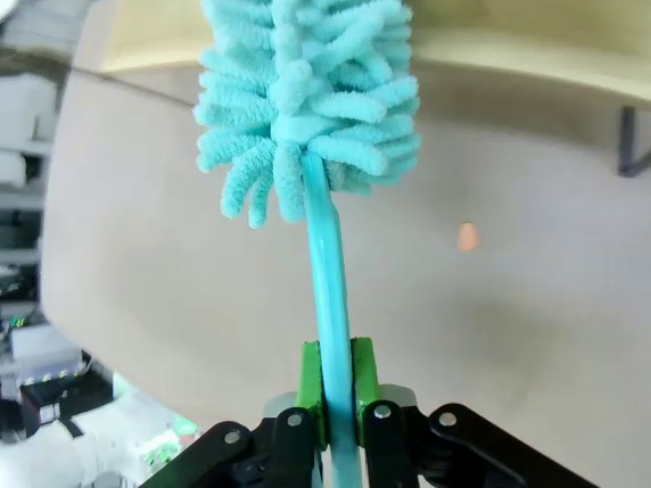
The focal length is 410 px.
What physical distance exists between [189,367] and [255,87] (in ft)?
1.362

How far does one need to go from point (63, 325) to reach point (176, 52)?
57.7 cm

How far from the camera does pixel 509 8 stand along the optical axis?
15.6cm

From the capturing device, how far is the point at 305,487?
0.261 ft

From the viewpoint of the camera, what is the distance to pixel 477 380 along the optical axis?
319mm

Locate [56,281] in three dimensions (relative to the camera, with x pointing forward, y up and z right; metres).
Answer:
(0.608, -0.066, -0.468)

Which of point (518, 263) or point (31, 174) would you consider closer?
point (518, 263)

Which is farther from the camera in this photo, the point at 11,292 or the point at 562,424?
the point at 11,292

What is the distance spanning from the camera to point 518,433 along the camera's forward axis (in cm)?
30.2

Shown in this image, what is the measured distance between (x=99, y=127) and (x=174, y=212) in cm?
22.2

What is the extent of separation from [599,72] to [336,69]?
11.9 cm

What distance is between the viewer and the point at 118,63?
0.891 ft

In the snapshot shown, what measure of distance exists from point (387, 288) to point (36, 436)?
1.868 ft

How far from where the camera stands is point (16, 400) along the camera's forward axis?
178.1 centimetres

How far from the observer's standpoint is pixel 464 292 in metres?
0.323

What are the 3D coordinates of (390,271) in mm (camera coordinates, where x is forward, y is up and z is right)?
(351, -24, 56)

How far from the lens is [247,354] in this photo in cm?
42.3

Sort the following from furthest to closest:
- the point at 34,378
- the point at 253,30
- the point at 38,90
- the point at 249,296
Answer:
the point at 38,90
the point at 34,378
the point at 249,296
the point at 253,30

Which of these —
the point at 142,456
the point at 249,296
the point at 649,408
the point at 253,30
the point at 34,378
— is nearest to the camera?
the point at 253,30

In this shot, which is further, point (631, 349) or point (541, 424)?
point (541, 424)

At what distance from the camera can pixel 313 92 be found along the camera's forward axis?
4.70 inches

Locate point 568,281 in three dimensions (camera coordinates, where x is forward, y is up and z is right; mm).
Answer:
(285, -30, 191)

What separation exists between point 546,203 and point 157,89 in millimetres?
465
